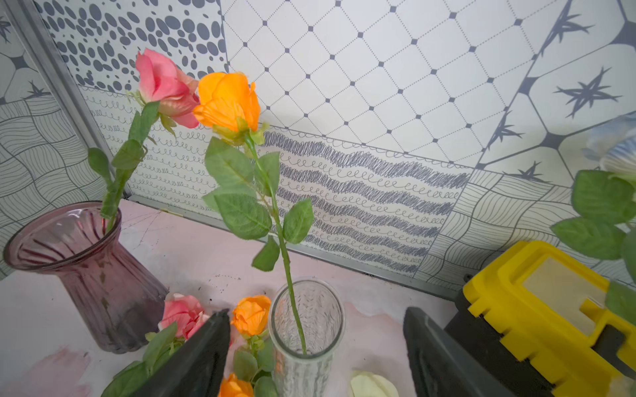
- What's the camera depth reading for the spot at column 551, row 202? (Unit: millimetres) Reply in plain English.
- Somewhere near 341 mm.
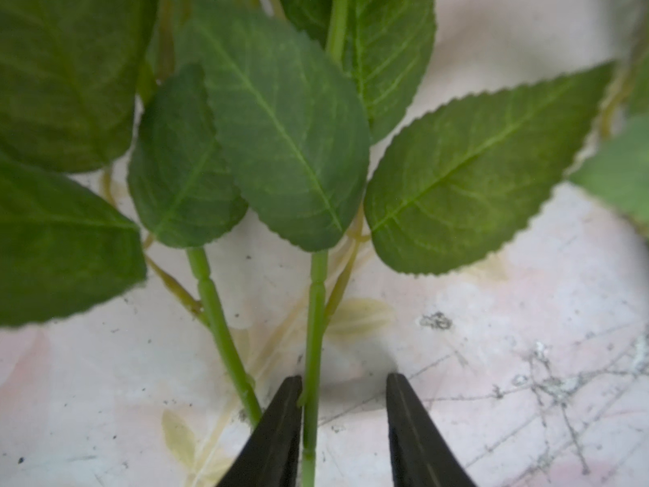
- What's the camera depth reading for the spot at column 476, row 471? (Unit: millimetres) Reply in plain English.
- Somewhere near 101 mm.
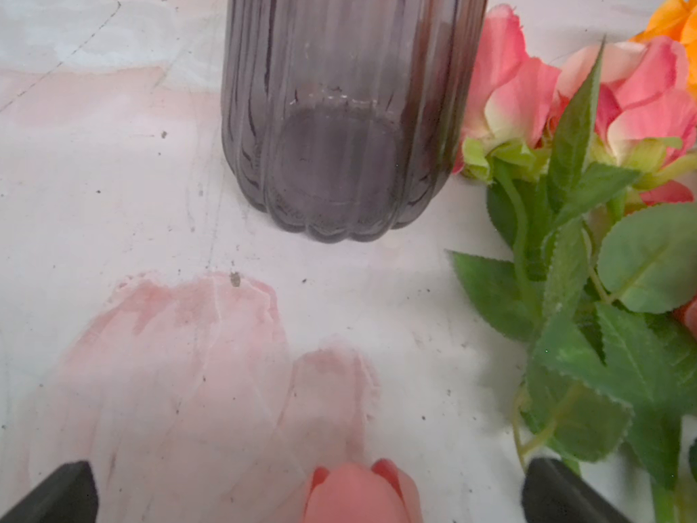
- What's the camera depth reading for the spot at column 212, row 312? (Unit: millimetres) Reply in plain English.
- Somewhere near 170 mm.
